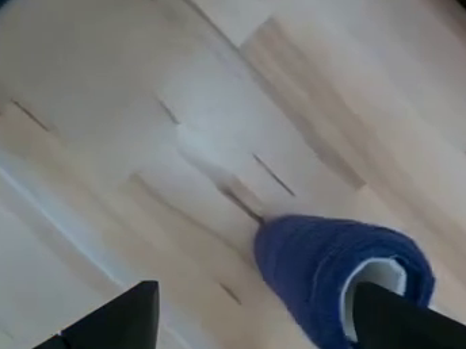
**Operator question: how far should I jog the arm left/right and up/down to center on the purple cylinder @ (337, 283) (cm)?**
right by 2.1 cm; up by 0.2 cm

